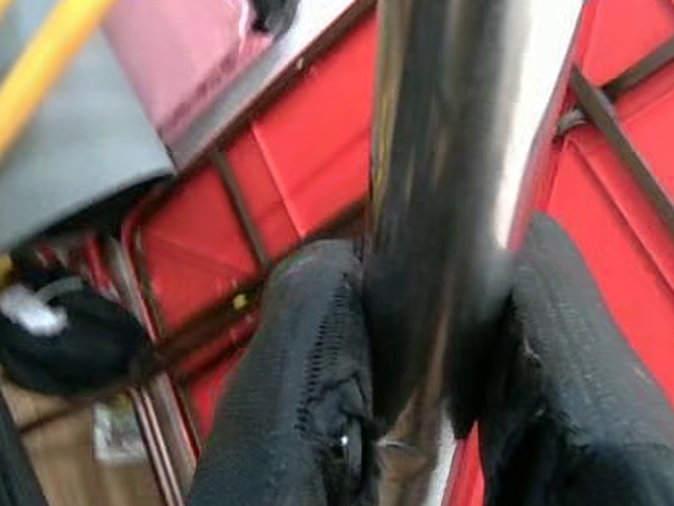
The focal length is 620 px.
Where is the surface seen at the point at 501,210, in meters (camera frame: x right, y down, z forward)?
(0.017, -0.005, 0.066)

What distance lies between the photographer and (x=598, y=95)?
569 mm

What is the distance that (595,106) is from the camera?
569 mm

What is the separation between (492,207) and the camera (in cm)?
6.5

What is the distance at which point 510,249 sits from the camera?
70 millimetres

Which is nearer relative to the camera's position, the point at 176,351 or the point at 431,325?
the point at 431,325

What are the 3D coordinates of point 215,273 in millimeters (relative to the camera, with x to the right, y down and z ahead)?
(-166, 28, 851)

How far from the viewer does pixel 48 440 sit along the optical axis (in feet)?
2.940

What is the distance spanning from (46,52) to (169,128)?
0.275 metres

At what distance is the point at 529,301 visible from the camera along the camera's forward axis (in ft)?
0.247

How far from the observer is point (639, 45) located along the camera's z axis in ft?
1.811

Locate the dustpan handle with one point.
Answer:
(446, 101)

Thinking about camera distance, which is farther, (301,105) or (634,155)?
(301,105)

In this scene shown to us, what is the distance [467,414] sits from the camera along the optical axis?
0.085 m

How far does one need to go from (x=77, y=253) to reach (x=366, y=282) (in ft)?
3.160

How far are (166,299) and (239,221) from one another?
0.174m
